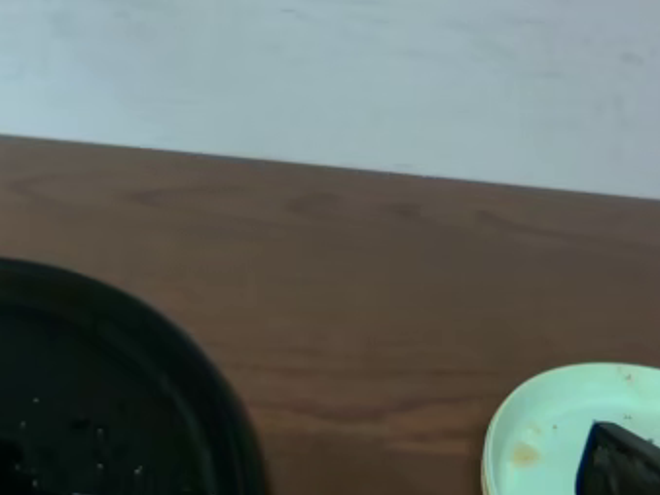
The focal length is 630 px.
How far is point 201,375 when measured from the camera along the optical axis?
32.3 cm

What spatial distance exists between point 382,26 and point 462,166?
157mm

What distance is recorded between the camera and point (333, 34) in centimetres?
55.3

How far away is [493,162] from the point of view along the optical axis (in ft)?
2.05

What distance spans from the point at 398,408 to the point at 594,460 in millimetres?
255

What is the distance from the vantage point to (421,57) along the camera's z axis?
0.57m

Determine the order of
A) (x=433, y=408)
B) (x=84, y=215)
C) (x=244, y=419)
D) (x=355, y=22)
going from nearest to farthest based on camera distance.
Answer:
1. (x=244, y=419)
2. (x=433, y=408)
3. (x=84, y=215)
4. (x=355, y=22)

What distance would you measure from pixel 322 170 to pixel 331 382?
0.29m

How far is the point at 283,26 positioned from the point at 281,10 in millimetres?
13

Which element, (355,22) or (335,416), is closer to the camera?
(335,416)

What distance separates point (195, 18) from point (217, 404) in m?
0.36

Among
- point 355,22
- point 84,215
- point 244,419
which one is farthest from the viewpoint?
point 355,22

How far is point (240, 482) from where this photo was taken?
27.8 centimetres

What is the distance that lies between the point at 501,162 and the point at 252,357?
14.29 inches

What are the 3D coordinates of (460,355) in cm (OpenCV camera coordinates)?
(7.7, 6.5, 39.4)

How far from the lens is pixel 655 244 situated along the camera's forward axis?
563 mm

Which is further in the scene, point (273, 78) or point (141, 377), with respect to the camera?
point (273, 78)

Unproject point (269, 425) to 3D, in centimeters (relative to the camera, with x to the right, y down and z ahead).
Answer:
(-3.1, 9.1, 32.0)

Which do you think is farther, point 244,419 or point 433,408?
point 433,408

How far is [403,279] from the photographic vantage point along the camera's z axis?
18.15 inches

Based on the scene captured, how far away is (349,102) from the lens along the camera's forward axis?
23.11 inches

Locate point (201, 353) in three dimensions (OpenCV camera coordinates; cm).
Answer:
(-7.0, 5.7, 33.6)

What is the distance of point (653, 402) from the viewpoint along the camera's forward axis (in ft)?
1.15
